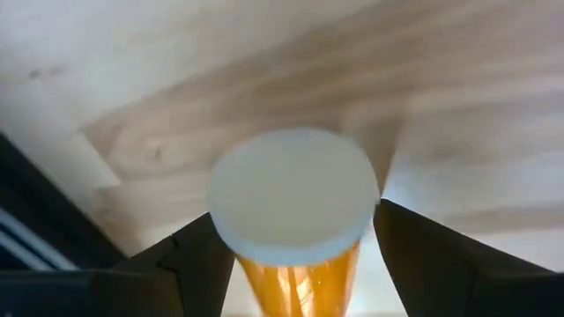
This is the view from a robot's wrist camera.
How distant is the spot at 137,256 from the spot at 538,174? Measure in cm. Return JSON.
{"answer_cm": 13}
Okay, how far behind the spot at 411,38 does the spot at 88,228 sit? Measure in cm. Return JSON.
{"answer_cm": 7}
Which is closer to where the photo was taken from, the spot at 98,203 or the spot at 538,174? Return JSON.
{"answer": "spot at 538,174"}
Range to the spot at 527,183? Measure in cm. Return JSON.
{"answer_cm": 11}
